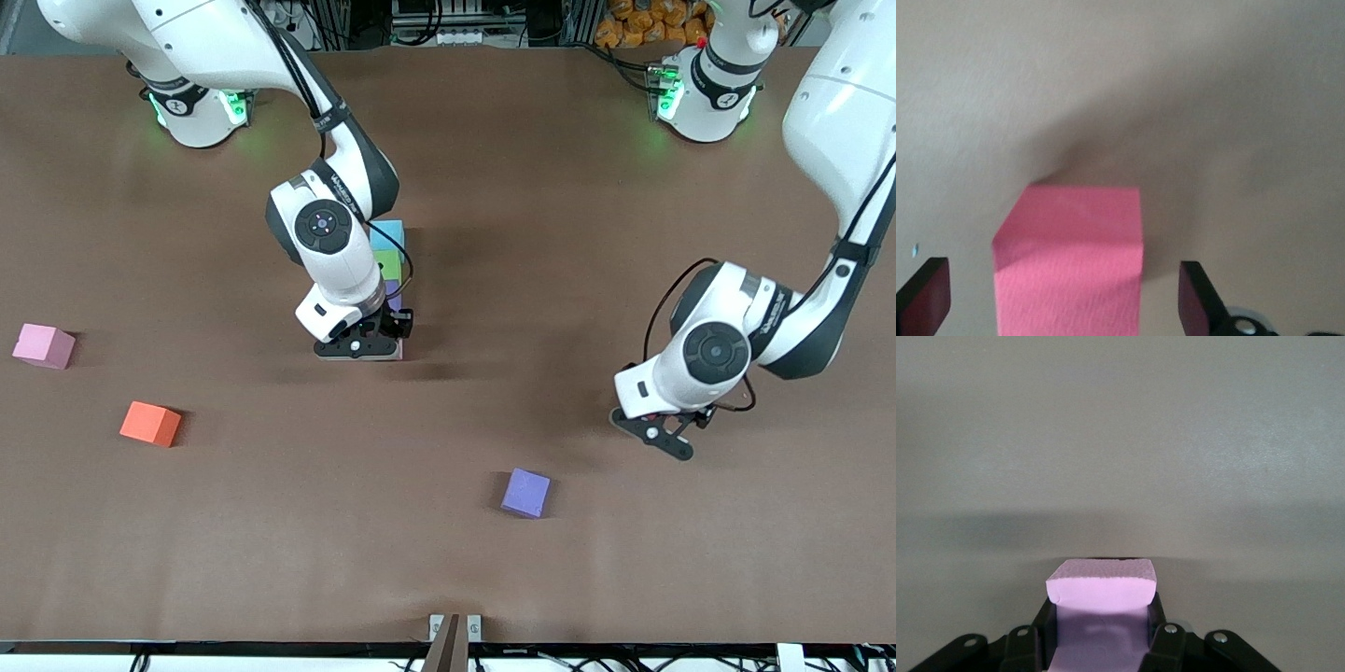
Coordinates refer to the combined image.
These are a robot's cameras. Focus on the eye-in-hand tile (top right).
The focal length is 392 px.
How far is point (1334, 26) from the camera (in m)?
0.18
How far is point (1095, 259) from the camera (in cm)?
15.2
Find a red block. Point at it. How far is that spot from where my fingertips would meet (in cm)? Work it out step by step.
Where the fingertips would meet: at (1065, 280), depth ≈ 16.4 cm
Red block: at (1067, 285), depth ≈ 15.6 cm
Forward = object depth - fingertip depth = 15.6 - 16.4 = -0.8 cm
Right of the fingertips ≈ 0.2 cm
Down from the fingertips ≈ -0.1 cm
Straight-line distance = √(forward² + right² + down²) = √((-0.8)² + 0.2² + (-0.1)²) = 0.8 cm
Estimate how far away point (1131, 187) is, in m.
0.21
